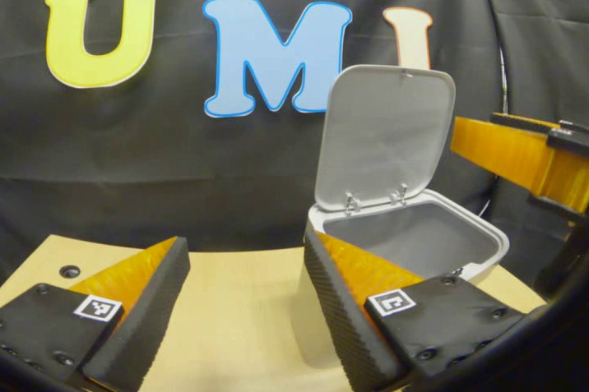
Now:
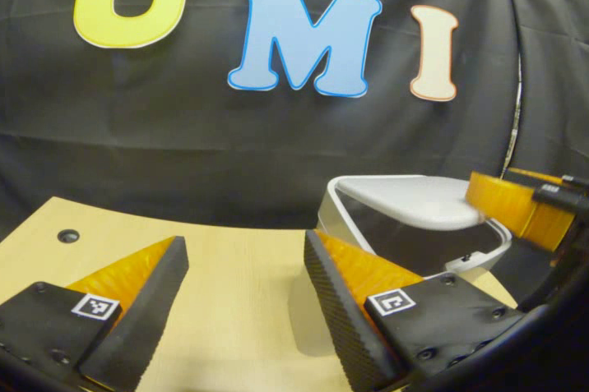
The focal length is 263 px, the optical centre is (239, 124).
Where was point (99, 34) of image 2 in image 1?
[73, 75]
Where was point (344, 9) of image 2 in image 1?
[313, 23]
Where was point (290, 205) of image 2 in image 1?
[282, 227]
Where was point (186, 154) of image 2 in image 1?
[173, 186]
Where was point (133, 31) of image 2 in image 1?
[106, 69]
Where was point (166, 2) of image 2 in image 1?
[134, 37]
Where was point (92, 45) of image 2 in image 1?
[68, 86]
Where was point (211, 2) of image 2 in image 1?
[180, 30]
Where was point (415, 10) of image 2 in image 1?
[387, 13]
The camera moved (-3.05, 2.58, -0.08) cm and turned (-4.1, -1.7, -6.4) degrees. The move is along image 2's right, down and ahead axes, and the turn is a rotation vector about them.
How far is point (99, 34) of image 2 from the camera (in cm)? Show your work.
Match in image 1: (73, 75)
Lens distortion: too large to triangulate
Estimated depth ~ 56.2 cm
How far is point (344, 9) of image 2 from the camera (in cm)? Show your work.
Match in image 1: (313, 23)
Lens distortion: too large to triangulate
Estimated depth ~ 59.2 cm
